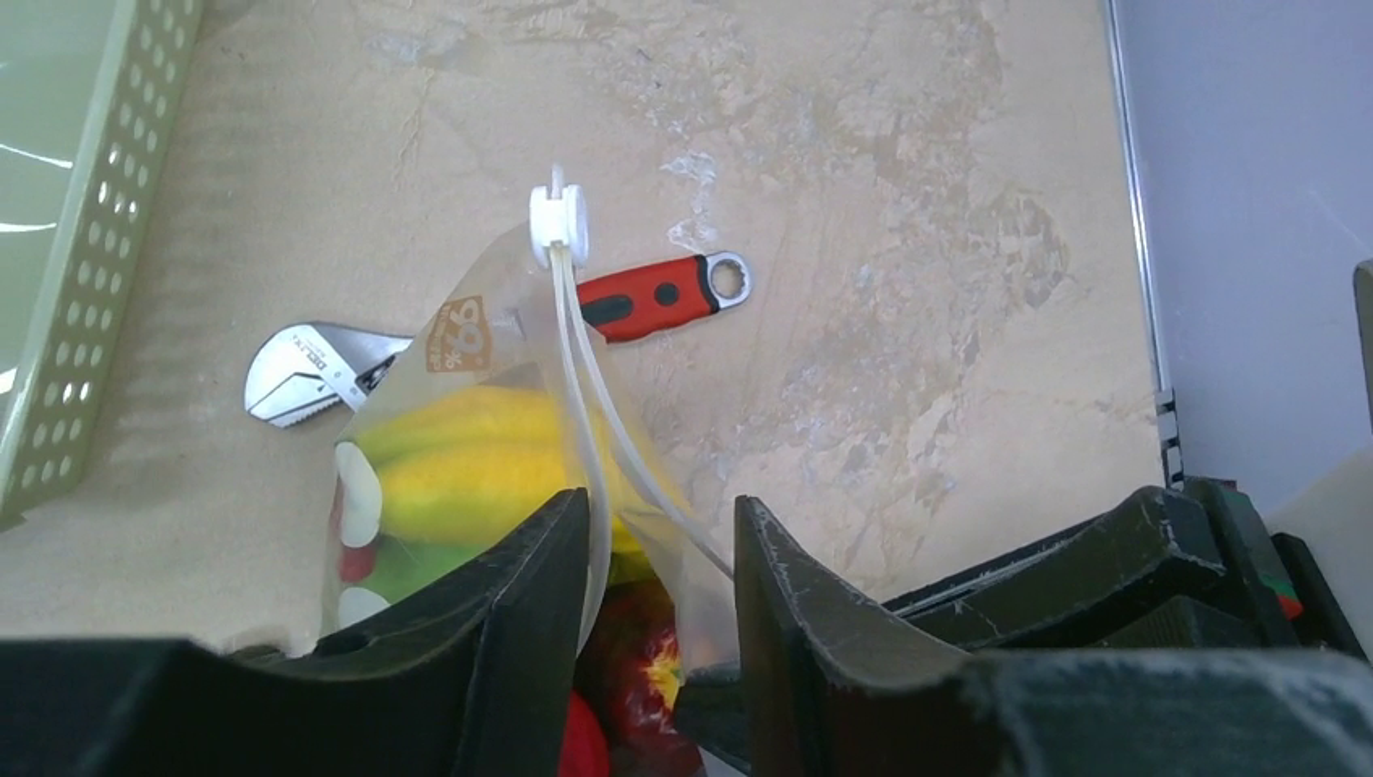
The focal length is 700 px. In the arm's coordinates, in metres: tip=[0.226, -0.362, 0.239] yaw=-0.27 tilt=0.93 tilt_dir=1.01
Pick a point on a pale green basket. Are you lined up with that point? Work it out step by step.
Pale green basket: pixel (88, 219)
Going straight down, the gripper lands at: (516, 451)
Error right in the picture ≈ -0.156 m
Error up in the picture ≈ 0.085 m
Picture right, in the arm's axes = (cos(yaw), sin(yaw)) = (cos(-0.27), sin(-0.27)) = (0.964, -0.267)
Picture up, in the arm's axes = (-sin(yaw), cos(yaw)) = (0.267, 0.964)
Move = error right · picture right + error up · picture up = -0.156 · (0.964, -0.267) + 0.085 · (0.267, 0.964) = (-0.128, 0.124) m
Goal = tip + move = (0.226, -0.362) + (-0.128, 0.124) = (0.098, -0.238) m
Length of the move = √((-0.128)² + 0.124²) = 0.178 m
Lined up (within 0.02 m)? 0.178 ≥ 0.02, so no
